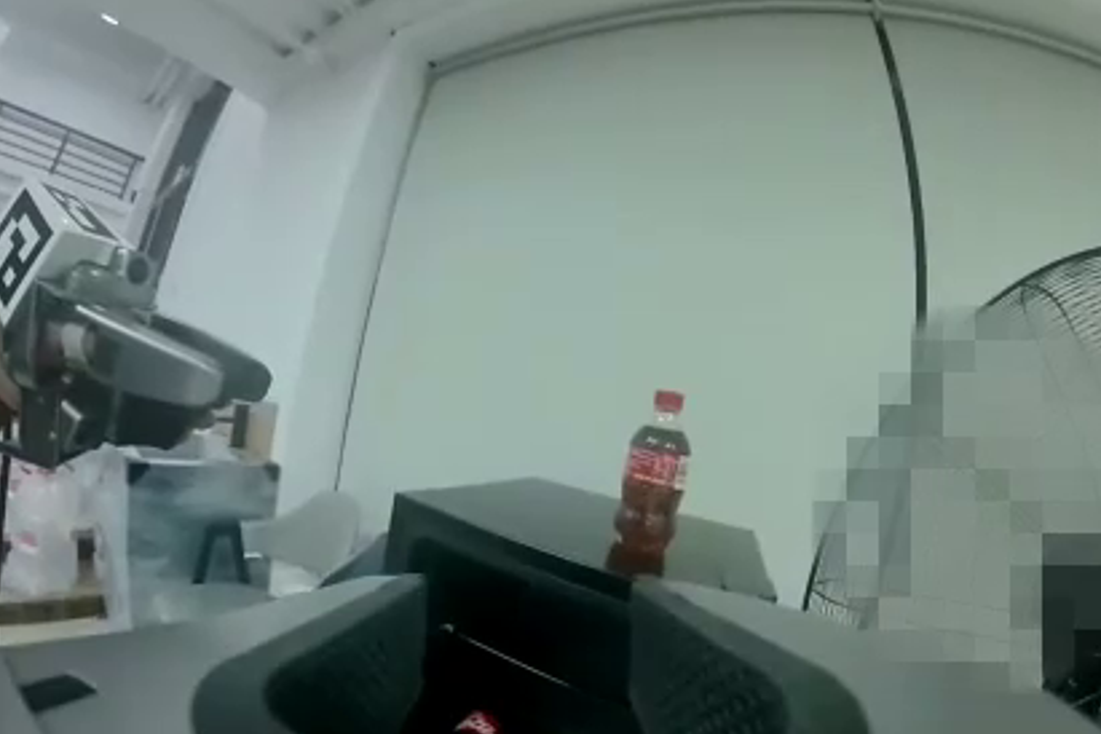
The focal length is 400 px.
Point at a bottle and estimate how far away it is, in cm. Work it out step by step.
Pixel: (652, 483)
Edges: (621, 475), (684, 489)
Size in the image = sqrt((684 - 621)^2 + (489 - 475)^2) = 65 px
Real size: about 6.1 cm
Distance = focal length * real size / size in the image = 400 * 6.1 / 65 = 37.5 cm
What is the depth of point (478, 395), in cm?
121.2
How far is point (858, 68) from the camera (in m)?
0.793
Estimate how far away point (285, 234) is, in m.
1.521
